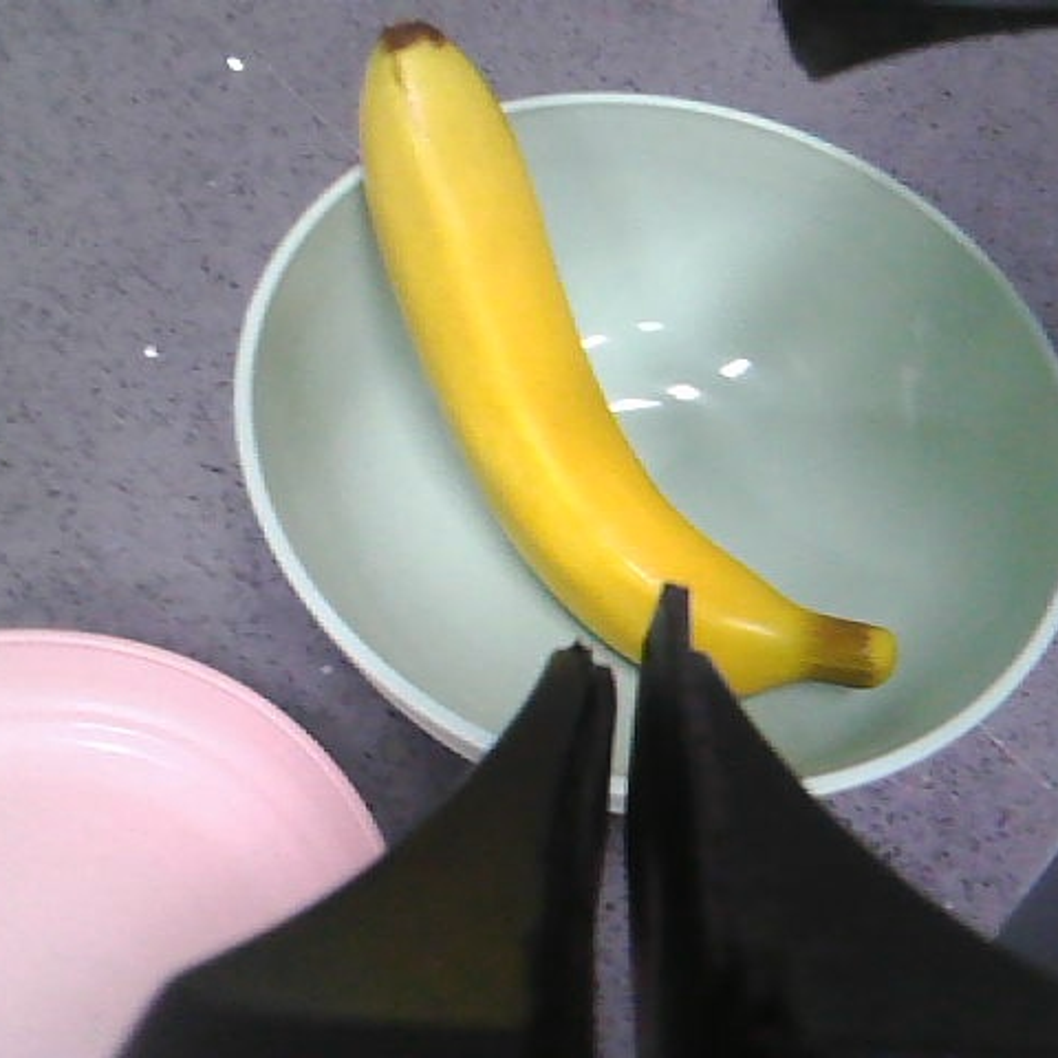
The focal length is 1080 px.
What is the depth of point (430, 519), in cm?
29.7
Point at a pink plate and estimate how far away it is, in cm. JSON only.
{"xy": [139, 814], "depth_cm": 26.1}
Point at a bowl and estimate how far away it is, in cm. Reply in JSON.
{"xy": [829, 380], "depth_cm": 31.9}
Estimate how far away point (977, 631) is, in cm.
24.3
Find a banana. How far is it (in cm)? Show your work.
Position in the image: (452, 208)
Edge pixels: (362, 124), (773, 686)
Span in the image = √((773 - 362)² + (686 - 124)²) = 696 px
Physical span ≈ 16.4 cm
Distance = focal length × physical span / span in the image = 1080 × 16.4 / 696 = 25.4 cm
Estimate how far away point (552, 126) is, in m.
0.297
